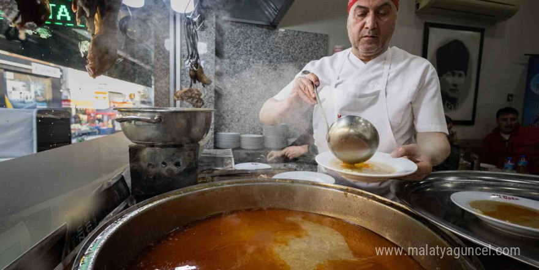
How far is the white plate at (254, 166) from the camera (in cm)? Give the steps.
Opposite edges: (233, 166), (271, 166)
True size ≈ 27.5 cm
Apparent size = 271 − 233 = 38 px
Focal length ≈ 250 px
Distance = focal length × true size ÷ apparent size = 250 × 27.5 ÷ 38 = 180.9 cm
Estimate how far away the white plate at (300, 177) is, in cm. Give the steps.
Opposite edges: (274, 175), (335, 181)
True size ≈ 31.8 cm
Apparent size = √((335 − 274)² + (181 − 175)²) = 61 px
Distance = focal length × true size ÷ apparent size = 250 × 31.8 ÷ 61 = 130.3 cm
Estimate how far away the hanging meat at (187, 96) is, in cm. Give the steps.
Opposite edges: (175, 92), (204, 103)
True size ≈ 26.6 cm
Apparent size = √((204 − 175)² + (103 − 92)²) = 31 px
Distance = focal length × true size ÷ apparent size = 250 × 26.6 ÷ 31 = 214.5 cm
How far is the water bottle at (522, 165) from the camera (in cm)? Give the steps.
Opposite edges: (523, 154), (521, 173)
True size ≈ 24.8 cm
Apparent size = √((523 − 521)² + (173 − 154)²) = 19 px
Distance = focal length × true size ÷ apparent size = 250 × 24.8 ÷ 19 = 326.3 cm
